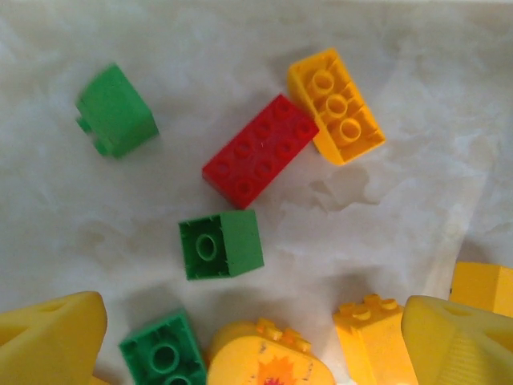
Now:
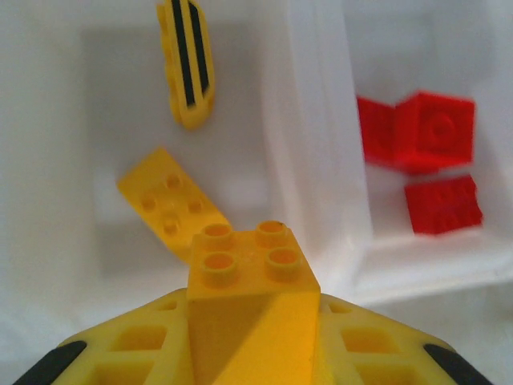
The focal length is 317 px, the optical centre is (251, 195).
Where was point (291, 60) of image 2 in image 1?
out of view
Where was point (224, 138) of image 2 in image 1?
out of view
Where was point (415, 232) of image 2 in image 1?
out of view
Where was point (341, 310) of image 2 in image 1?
on the gripper
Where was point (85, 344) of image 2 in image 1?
on the gripper
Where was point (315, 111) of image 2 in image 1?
out of view
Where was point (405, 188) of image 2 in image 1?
out of view
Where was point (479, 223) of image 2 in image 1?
out of view
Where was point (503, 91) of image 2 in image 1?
out of view
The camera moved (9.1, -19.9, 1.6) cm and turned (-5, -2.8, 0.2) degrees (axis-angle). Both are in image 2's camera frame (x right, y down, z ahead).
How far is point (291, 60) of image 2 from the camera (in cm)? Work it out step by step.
Match in image 1: out of view, so can't triangulate
Estimated depth: about 11.5 cm
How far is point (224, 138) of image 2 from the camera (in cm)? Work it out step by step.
Match in image 1: out of view, so can't triangulate
Estimated depth: about 18.6 cm
